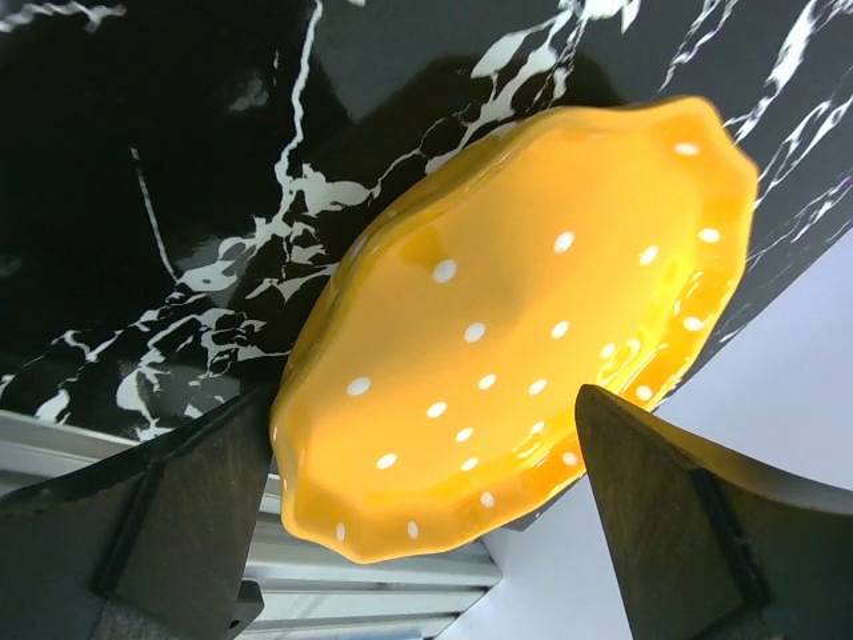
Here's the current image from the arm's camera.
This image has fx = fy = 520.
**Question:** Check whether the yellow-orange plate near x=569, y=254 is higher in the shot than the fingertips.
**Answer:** yes

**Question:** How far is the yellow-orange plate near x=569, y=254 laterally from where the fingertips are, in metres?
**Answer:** right 0.046 m

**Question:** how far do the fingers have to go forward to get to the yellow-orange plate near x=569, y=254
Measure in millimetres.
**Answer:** about 43 mm

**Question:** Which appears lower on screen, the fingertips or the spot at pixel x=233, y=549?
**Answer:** the spot at pixel x=233, y=549

